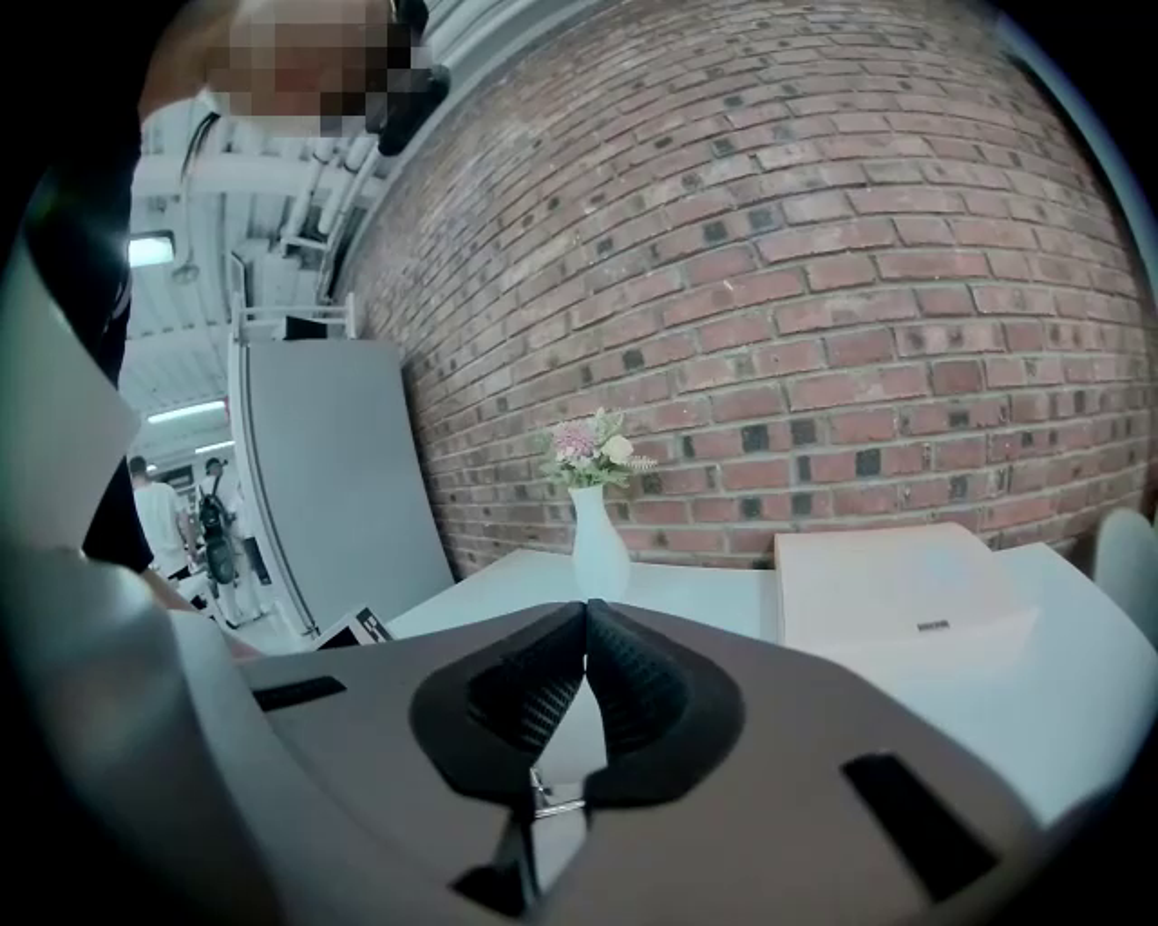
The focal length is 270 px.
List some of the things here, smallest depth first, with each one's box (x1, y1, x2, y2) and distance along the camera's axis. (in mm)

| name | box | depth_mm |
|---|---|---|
| flower bouquet | [541, 409, 657, 488] | 402 |
| white vase | [570, 487, 631, 600] | 451 |

